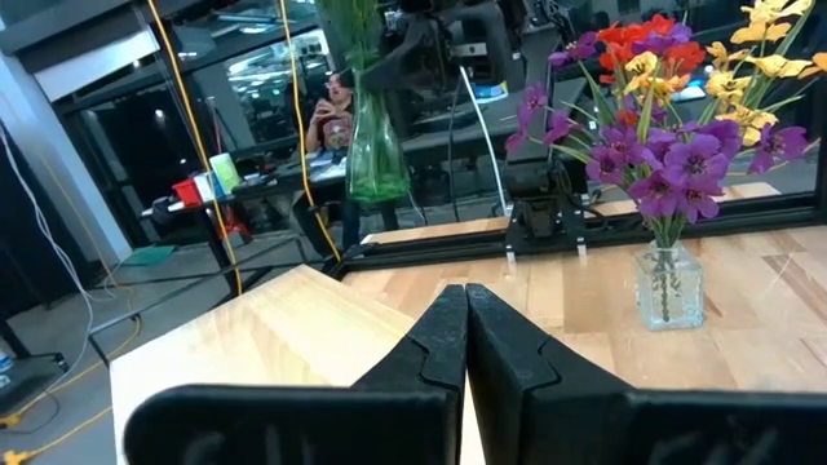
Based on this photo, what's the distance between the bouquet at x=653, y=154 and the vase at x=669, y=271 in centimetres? 16.1 cm
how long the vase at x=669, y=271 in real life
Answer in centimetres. 8.7 cm
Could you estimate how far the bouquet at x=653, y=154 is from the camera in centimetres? 32.8 cm
